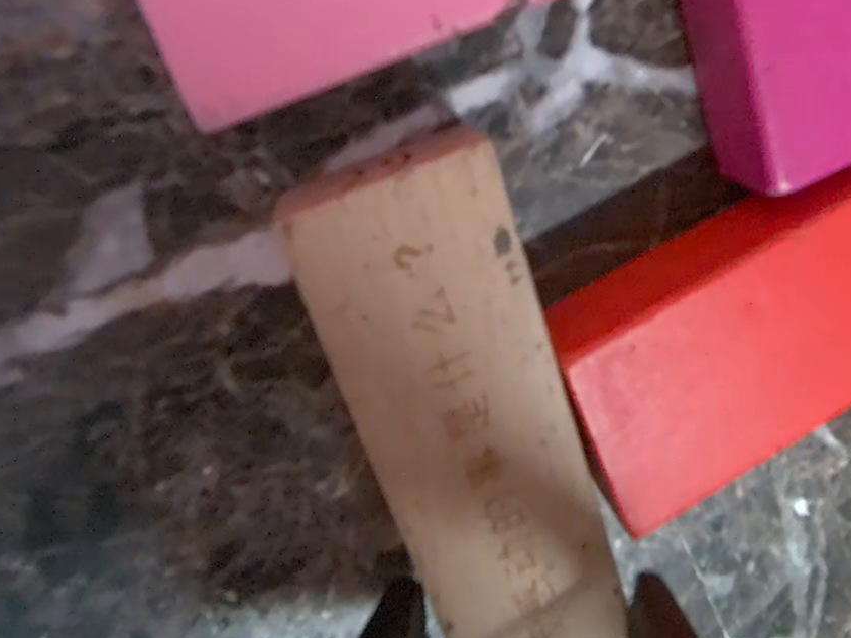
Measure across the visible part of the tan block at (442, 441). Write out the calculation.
True size ≈ 2.5 cm
Opposite edges: (371, 464), (569, 401)
Size in pixels = √((569 − 371)² + (464 − 401)²) = 208 px
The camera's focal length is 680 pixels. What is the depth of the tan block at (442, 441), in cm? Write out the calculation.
Depth = focal length × true size / size in pixels = 680 × 2.5 / 208 = 8.2 cm
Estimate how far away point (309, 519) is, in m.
0.095
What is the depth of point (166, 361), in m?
0.085
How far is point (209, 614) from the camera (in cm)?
9.5
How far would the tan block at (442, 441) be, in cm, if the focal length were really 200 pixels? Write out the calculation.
Depth = focal length × true size / size in pixels = 200 × 2.5 / 208 = 2.4 cm
